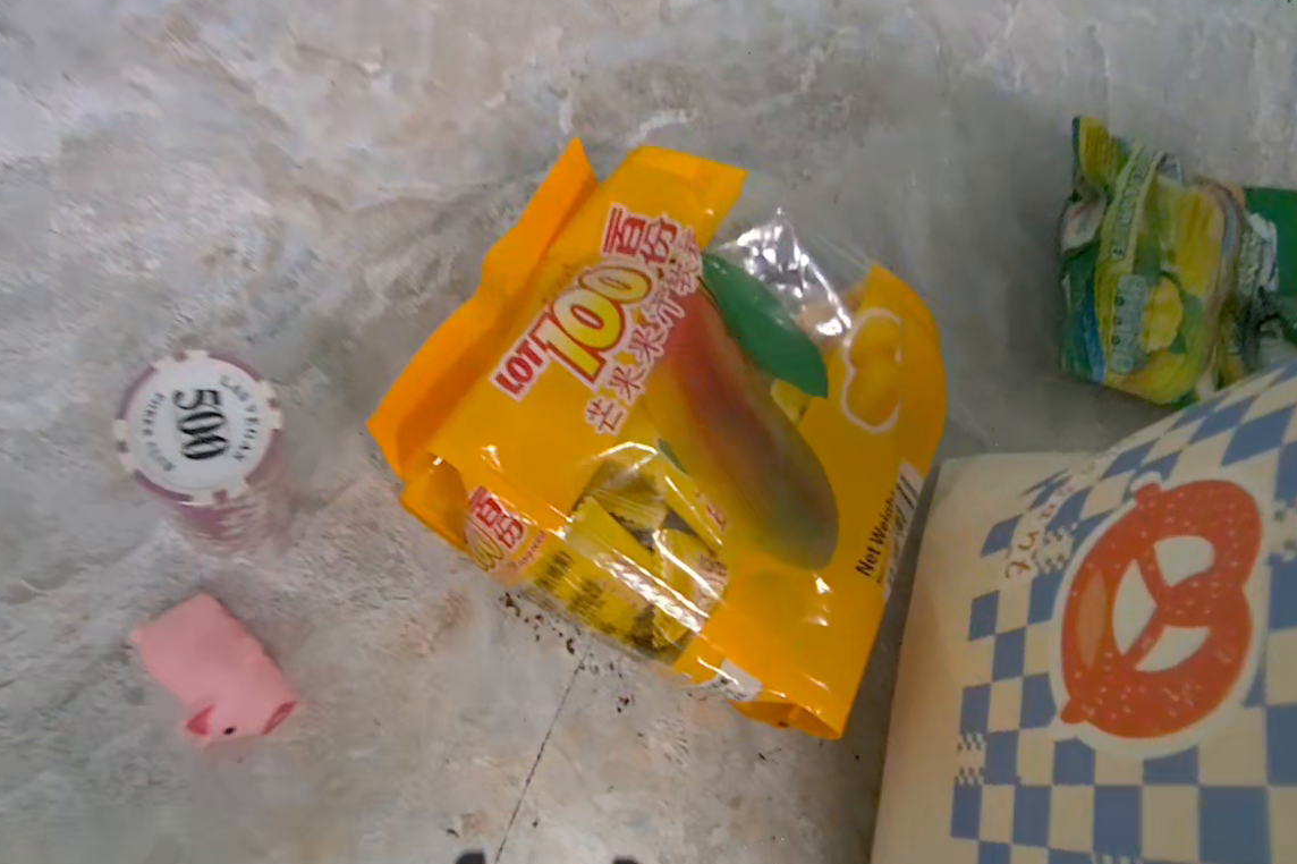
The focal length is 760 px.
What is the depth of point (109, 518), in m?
0.25
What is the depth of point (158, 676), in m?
0.22
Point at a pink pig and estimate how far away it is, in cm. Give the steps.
Pixel: (203, 655)
Edges: (172, 608), (257, 734)
Apparent span = √((257 − 172)² + (734 − 608)²) = 152 px
Actual span ≈ 4.2 cm
Depth = focal length × actual span / apparent span = 760 × 4.2 / 152 = 21.0 cm
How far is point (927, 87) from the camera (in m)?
0.40
